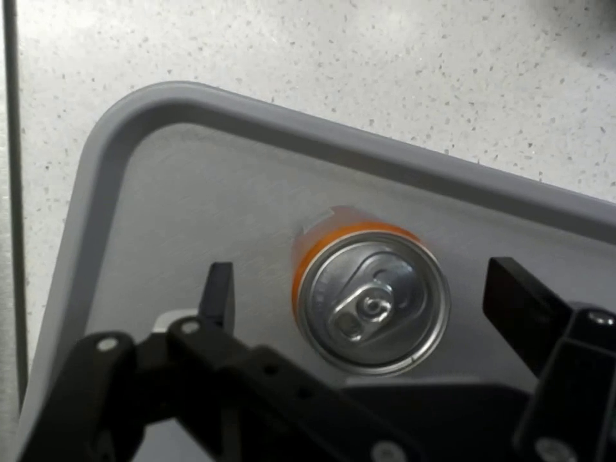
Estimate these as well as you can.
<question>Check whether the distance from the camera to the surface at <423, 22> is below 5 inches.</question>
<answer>nope</answer>
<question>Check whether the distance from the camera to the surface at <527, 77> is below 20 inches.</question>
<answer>yep</answer>
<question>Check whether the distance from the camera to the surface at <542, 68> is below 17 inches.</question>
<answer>yep</answer>
